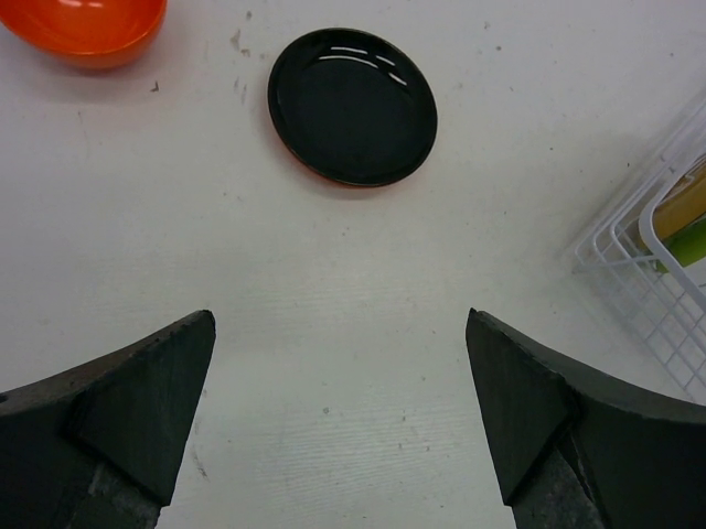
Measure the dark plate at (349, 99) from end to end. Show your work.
Physical size ≈ 14.9 cm
Edges: (274, 68), (432, 147)
Size in pixels = √((432 - 274)² + (147 - 68)²) = 177 px
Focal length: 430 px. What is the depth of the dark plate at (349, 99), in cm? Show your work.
Distance = focal length · physical size / size in pixels = 430 · 14.9 / 177 = 36.2 cm
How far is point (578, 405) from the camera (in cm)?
7.4
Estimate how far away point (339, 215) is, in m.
0.369
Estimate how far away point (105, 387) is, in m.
0.085
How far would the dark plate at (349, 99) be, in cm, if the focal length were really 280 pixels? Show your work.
Distance = focal length · physical size / size in pixels = 280 · 14.9 / 177 = 23.6 cm
